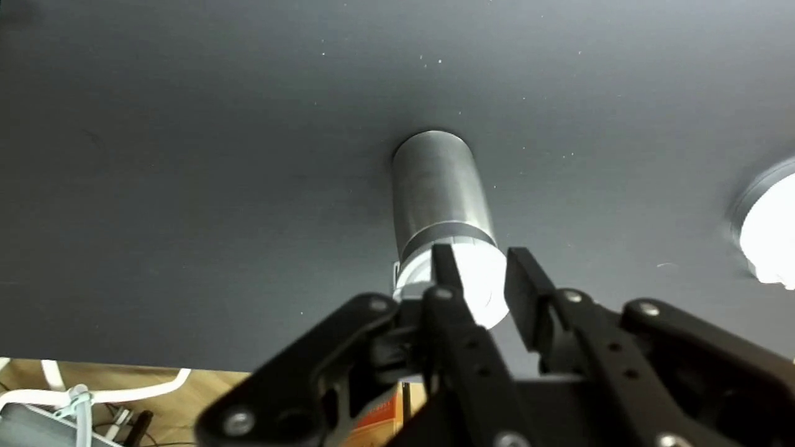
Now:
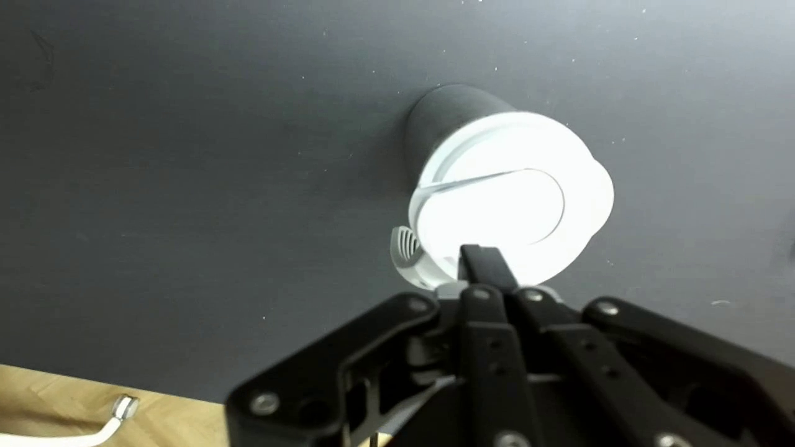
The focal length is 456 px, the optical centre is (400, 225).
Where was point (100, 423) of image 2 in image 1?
[174, 371]
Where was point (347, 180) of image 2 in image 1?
[349, 209]
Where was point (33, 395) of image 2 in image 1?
hidden
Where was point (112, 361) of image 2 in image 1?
[191, 353]
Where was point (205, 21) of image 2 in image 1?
[217, 105]
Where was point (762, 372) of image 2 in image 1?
on the gripper
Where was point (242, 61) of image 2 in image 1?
[251, 131]
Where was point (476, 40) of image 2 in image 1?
[439, 93]
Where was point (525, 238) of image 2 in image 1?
hidden
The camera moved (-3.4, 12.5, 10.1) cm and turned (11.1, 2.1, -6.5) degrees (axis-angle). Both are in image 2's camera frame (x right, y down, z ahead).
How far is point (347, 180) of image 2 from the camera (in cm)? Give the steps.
In image 1: (349, 209)
Lens distortion: small
With the camera's turn undone = (349, 209) rotated by (-11.1, -2.1, 6.5) degrees = (328, 291)
Disparity in y = 291 - 180 = 111 px
Pixels from centre = 291 - 225 = 66 px
Depth = (focal length * move down - pixels from centre * move ahead) / disparity = (456 * 12.5 - 66 * 10.1) / 111 = (5700 - 666.6) / 111 = 5033.4 / 111 = 45.3 cm
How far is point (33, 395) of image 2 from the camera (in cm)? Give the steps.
In image 1: hidden, so can't triangulate
Depth ≈ 140.3 cm
